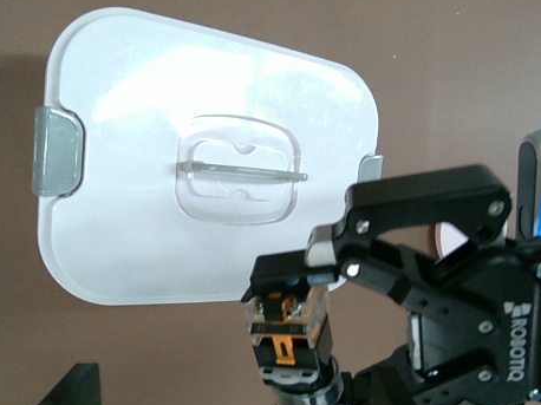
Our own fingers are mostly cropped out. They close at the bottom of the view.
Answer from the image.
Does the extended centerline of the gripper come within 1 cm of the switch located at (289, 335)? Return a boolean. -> false
